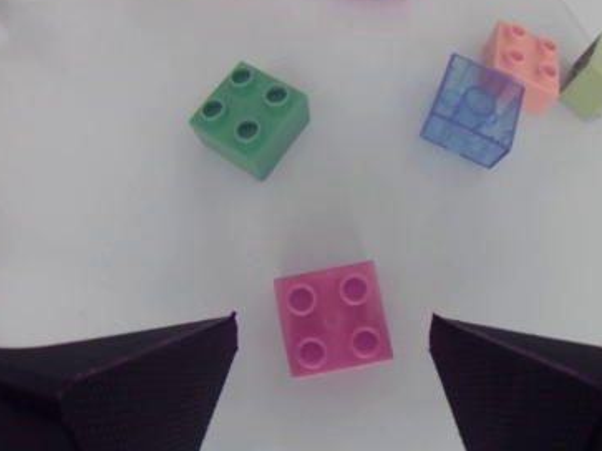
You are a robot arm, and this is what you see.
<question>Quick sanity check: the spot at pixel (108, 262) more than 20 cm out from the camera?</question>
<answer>no</answer>
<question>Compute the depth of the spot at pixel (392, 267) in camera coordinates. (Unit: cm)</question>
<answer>13.1 cm</answer>
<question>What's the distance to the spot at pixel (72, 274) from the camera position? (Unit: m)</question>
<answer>0.139 m</answer>
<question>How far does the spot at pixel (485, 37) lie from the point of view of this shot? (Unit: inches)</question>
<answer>5.9 in</answer>
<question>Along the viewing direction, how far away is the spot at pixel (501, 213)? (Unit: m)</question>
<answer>0.132 m</answer>
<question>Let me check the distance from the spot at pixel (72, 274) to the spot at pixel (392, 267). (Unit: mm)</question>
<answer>131 mm</answer>
